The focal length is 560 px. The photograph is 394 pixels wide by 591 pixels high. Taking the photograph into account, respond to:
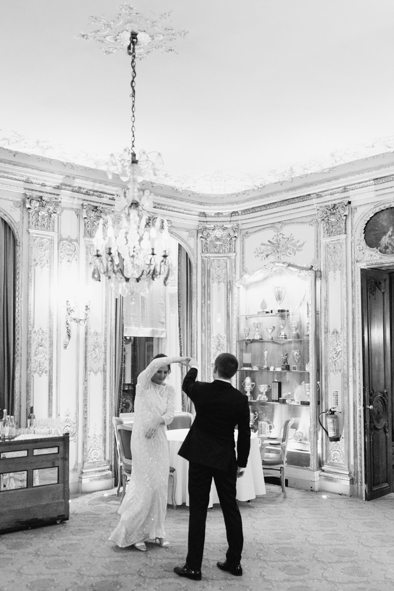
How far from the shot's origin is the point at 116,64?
430 centimetres

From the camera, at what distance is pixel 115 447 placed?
7.05 metres

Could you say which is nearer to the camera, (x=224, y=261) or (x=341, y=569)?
(x=341, y=569)

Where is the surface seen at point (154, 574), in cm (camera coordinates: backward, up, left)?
(-407, -203, 31)

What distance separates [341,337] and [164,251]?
3230mm

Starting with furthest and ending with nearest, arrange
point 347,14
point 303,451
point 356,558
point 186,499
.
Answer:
point 303,451, point 186,499, point 356,558, point 347,14

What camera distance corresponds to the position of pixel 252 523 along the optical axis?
5.38 meters

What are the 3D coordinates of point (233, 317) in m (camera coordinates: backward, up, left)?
(-8.04, -0.32, -0.53)

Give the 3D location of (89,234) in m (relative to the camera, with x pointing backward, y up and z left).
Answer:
(-7.07, 0.77, 1.36)

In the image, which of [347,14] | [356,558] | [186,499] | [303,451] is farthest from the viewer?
[303,451]

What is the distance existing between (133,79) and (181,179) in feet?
9.48

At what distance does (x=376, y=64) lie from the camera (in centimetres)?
432

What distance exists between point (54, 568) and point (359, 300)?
434 centimetres

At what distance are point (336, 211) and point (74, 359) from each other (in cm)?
371

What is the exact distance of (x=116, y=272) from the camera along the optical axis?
4.23 metres

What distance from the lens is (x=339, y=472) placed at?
6613 millimetres

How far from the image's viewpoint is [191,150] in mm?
6078

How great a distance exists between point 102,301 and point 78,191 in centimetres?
140

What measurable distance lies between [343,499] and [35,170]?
5.19 meters

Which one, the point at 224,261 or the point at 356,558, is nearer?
the point at 356,558

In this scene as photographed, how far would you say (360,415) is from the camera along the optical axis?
6469 millimetres

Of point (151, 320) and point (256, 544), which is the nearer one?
point (256, 544)

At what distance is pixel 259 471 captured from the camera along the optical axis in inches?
245
